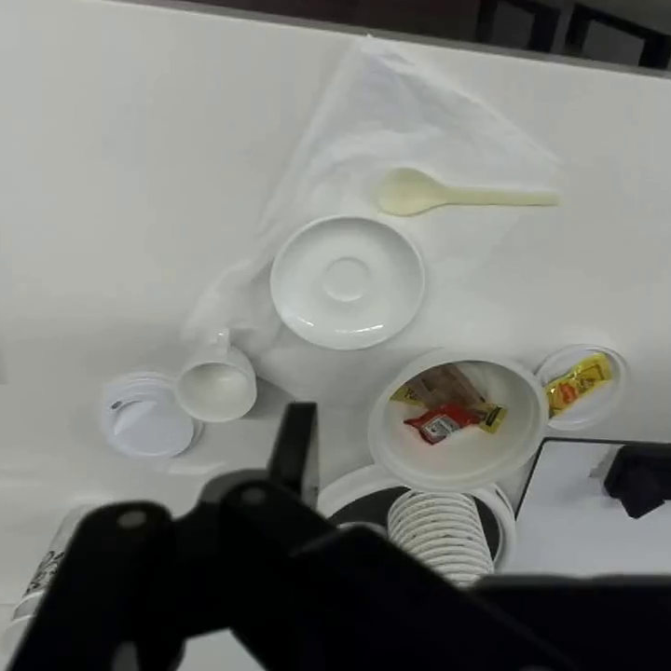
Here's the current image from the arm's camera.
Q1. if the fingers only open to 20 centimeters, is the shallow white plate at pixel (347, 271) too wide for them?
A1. nope

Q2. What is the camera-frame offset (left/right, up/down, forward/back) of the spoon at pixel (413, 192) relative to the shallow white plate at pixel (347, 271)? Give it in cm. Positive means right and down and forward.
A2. [+5.0, -5.6, -2.7]

